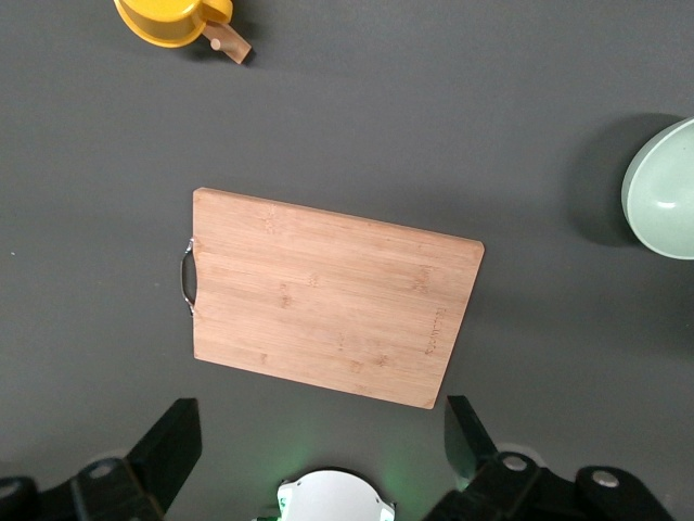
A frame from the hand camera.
1. What is the direct line distance between the green bowl at <658, 179> and the cutting board at <317, 297>, in mm? No need to be exact. Digits only.
377
2. Does a 140 millimetres opening suffice to grasp the cutting board across its width? (yes/no)
No.
